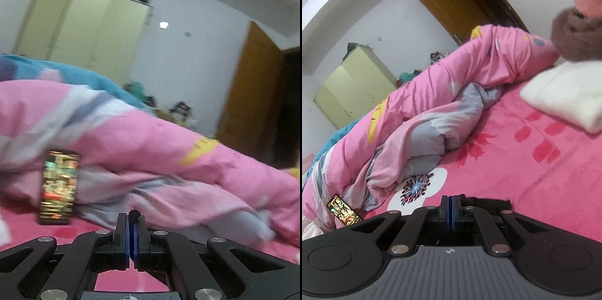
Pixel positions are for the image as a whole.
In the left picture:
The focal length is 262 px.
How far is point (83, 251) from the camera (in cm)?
8.5
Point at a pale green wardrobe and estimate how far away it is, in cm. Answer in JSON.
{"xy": [88, 31], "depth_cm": 197.8}
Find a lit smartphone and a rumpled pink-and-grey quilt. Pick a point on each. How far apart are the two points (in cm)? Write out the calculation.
Lit smartphone: pixel (59, 188), depth ≈ 50.5 cm
Rumpled pink-and-grey quilt: pixel (165, 146), depth ≈ 59.9 cm
Offset across the image ≈ 23.9 cm
Depth offset = 59.9 - 50.5 = 9.4 cm
Distance = √(offset across the image² + depth offset²) = √(23.9² + 9.4²) = 25.7 cm
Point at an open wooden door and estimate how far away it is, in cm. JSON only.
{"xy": [252, 80], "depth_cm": 226.2}
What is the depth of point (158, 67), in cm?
248.1
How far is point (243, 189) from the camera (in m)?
0.698
